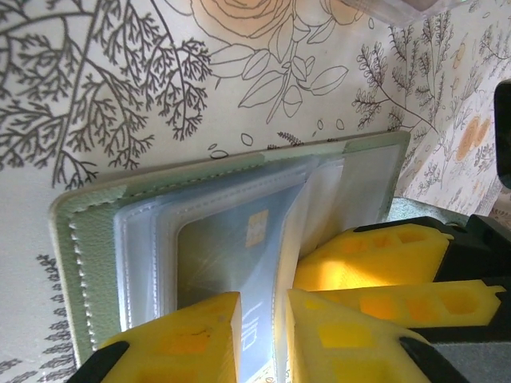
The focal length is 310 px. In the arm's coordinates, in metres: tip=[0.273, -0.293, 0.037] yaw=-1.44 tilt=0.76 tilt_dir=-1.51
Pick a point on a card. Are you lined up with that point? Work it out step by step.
Card: at (215, 248)
Going straight down, the gripper lands at: (243, 288)
Error right in the image ≈ -0.008 m
Error up in the image ≈ 0.021 m
Image right, in the arm's axes = (cos(yaw), sin(yaw)) = (cos(-1.44), sin(-1.44)) = (0.130, -0.991)
Image up, in the arm's axes = (-sin(yaw), cos(yaw)) = (0.991, 0.130)
Move = error right * image right + error up * image up = -0.008 * (0.130, -0.991) + 0.021 * (0.991, 0.130) = (0.020, 0.011) m
New position = tip + move = (0.273, -0.293) + (0.020, 0.011) = (0.293, -0.282) m
Distance to move = sqrt(0.020^2 + 0.011^2) = 0.023 m
Lined up (within 0.02 m)? 0.023 >= 0.02, so no
